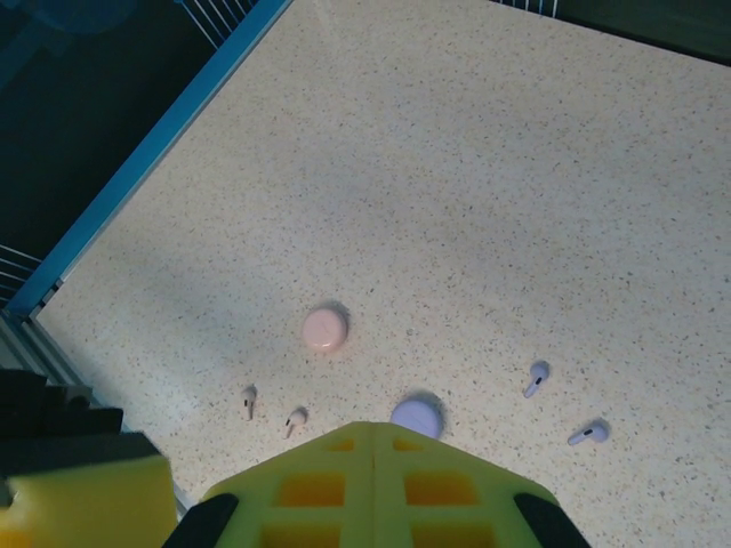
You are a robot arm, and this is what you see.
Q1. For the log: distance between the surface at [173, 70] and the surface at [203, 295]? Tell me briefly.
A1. Looks like 37.6 centimetres.

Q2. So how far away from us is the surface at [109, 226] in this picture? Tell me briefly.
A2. 64.2 centimetres, roughly.

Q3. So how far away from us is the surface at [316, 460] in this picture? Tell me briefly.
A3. 7.3 centimetres or so.

